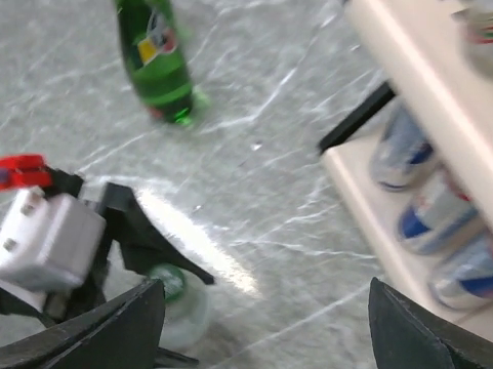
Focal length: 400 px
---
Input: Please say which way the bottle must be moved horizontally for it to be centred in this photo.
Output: Right.
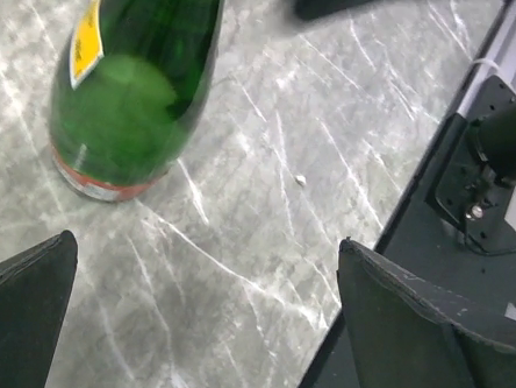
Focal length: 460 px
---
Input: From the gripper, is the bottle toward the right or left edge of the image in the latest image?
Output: Left.
